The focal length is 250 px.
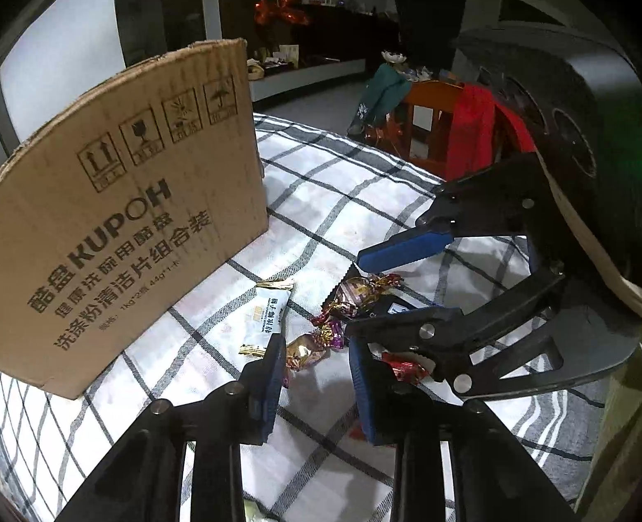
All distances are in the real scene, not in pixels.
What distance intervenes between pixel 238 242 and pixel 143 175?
0.320 feet

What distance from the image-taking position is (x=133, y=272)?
11.7 cm

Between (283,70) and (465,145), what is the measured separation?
7.083 ft

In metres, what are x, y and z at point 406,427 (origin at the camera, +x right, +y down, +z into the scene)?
(0.025, 0.046, 0.057)

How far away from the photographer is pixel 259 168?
0.510 ft

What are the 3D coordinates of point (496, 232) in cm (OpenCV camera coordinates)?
(9.1, -1.6, 10.8)

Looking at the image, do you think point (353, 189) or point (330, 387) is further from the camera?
point (353, 189)

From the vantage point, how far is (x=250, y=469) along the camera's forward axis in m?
0.105

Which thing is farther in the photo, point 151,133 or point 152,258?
point 152,258

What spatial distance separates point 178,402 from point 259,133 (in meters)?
0.323

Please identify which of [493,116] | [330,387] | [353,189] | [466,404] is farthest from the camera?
[493,116]

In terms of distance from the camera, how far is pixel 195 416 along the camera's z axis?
58 millimetres

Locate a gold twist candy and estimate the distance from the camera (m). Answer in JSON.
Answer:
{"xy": [305, 353], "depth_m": 0.137}

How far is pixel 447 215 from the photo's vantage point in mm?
124

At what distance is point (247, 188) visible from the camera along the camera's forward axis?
0.157 m

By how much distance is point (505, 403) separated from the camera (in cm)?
12.5

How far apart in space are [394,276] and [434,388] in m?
0.079

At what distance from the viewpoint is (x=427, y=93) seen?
380mm
